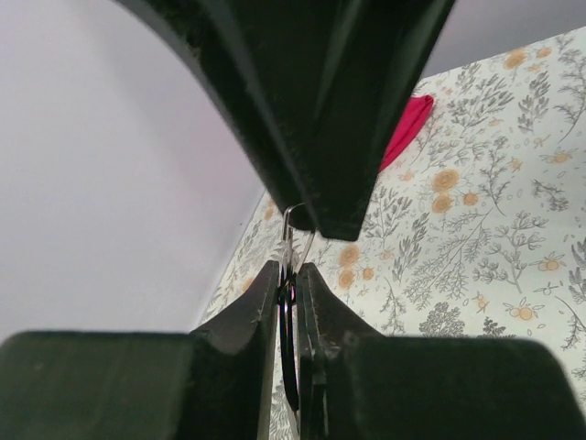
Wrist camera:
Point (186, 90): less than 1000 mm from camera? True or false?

true

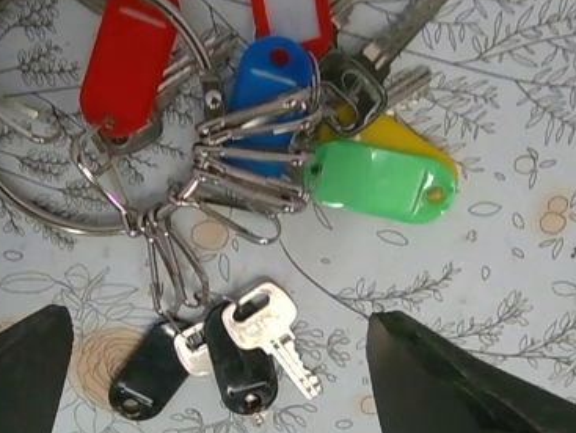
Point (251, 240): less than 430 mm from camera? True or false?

true

